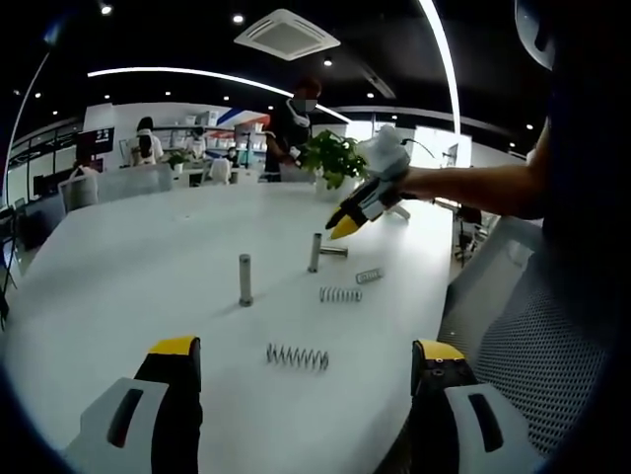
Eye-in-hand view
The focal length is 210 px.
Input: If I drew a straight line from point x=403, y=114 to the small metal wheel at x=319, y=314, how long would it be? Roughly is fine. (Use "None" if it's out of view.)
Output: None
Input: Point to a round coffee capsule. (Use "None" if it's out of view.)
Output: None
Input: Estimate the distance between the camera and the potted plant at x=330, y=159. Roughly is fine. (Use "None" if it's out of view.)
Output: 83 cm.
